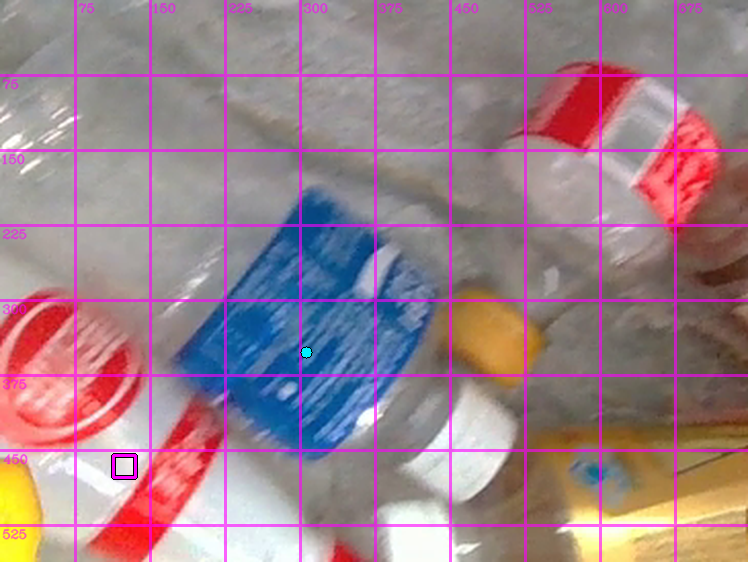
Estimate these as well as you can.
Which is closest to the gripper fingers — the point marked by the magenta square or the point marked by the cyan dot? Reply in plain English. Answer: The point marked by the cyan dot is the closer one.
